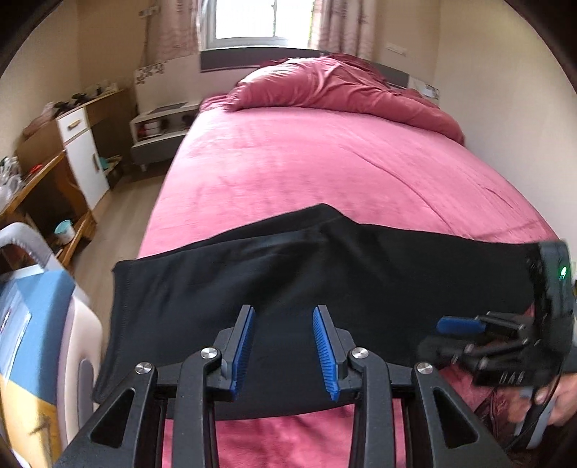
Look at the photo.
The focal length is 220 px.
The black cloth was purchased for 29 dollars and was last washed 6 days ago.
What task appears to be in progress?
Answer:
Spreading out or folding black fabric
How far into the scene is the spot at (154, 257), counting from the camera? I need it in m.
Answer:
0.255m.
Along the viewing direction, how far away is the spot at (380, 136)? I need it in m.
Answer:
0.693m.
I need the actual distance from the pink bed located at (306, 162) to the spot at (468, 203), not the on-screen one. I need it in m.
Answer:
0.451m.
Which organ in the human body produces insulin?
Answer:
The pancreas
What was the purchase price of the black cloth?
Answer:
The black cloth was purchased for 29 dollars.
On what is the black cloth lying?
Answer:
The black cloth is lying on the pink bedding.
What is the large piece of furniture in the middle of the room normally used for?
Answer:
It is normally used for sleeping or resting.
